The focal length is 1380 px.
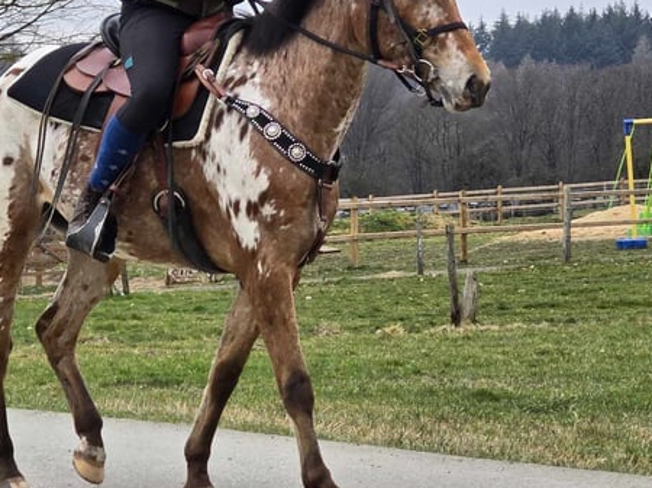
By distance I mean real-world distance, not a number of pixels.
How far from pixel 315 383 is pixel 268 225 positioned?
291 inches

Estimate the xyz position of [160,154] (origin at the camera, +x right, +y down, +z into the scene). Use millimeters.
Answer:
(-816, -442, 6835)

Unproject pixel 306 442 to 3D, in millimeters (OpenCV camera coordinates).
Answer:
(-86, 879, 6151)

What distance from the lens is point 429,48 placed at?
6095mm

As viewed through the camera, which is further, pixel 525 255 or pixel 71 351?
pixel 525 255

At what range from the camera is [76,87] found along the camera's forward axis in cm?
739

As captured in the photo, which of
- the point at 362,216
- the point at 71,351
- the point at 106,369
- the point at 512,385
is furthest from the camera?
the point at 362,216

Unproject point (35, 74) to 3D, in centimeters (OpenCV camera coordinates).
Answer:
(-161, -94, 773)

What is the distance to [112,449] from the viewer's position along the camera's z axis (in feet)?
28.2

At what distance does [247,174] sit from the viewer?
638 centimetres

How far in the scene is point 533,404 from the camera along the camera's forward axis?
35.9ft

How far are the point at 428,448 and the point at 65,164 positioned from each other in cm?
284

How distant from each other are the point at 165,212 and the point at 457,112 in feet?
5.04

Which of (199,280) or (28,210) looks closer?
(28,210)

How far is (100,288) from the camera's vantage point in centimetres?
786

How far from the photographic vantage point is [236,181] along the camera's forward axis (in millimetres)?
6422

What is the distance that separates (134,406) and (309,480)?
5336mm

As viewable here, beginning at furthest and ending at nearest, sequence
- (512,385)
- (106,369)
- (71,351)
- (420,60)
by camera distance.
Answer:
(106,369) → (512,385) → (71,351) → (420,60)

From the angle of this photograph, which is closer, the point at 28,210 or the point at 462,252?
the point at 28,210

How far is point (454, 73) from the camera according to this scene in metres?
5.96

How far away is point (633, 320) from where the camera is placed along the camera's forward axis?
2036 centimetres

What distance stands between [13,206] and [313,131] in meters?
2.18

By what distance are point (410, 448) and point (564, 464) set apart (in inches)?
42.7
